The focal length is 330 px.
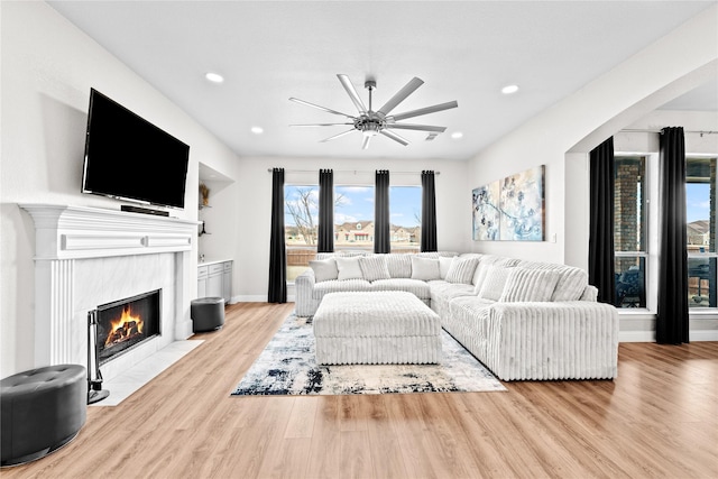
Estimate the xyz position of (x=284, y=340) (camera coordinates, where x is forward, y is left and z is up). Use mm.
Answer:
(3740, 841, -1138)

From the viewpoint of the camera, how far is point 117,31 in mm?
2418

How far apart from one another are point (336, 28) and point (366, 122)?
902 millimetres

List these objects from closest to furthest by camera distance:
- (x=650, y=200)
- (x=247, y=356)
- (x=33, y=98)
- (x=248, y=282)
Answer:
1. (x=33, y=98)
2. (x=247, y=356)
3. (x=650, y=200)
4. (x=248, y=282)

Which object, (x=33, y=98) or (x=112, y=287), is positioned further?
(x=112, y=287)

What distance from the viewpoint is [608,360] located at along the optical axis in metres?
2.69

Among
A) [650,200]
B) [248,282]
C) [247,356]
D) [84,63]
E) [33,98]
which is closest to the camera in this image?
[33,98]

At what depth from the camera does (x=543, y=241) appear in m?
3.88

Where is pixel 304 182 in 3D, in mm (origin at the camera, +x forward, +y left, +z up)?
(6152, 1009, 1061)

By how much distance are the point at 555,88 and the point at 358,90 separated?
6.36 feet

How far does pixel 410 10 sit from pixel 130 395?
3.34m

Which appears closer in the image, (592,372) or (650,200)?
(592,372)

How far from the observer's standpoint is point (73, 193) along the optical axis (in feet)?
7.77

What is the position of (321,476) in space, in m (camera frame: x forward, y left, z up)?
(1.61, 0.18, -1.15)

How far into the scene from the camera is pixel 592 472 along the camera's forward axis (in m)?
1.62

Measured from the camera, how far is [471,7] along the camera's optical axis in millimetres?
2113

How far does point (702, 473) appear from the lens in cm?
162

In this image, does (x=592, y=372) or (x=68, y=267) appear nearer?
(x=68, y=267)

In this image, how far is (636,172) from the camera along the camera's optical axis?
13.0 feet

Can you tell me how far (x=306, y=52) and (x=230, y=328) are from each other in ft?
11.0

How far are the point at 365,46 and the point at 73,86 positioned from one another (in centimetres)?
212

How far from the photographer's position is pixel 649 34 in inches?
94.7

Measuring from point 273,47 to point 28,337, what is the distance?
2546mm
